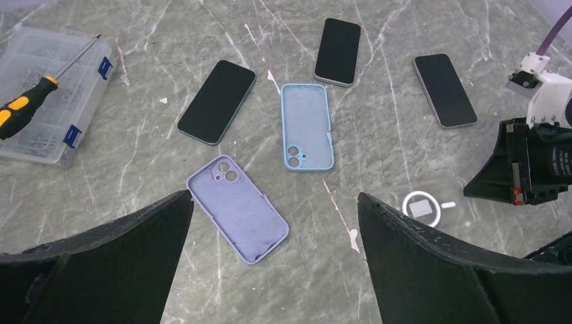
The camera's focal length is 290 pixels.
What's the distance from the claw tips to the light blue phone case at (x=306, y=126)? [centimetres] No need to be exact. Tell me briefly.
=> Something like 33 centimeters.
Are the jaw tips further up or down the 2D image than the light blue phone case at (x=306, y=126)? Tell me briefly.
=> The jaw tips are further down in the 2D image.
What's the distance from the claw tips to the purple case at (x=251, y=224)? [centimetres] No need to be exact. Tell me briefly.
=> Something like 26 centimeters.
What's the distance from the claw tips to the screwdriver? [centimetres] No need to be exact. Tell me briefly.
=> Something like 40 centimeters.
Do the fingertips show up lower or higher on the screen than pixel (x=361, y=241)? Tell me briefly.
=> In the camera image, the fingertips appear higher than pixel (x=361, y=241).
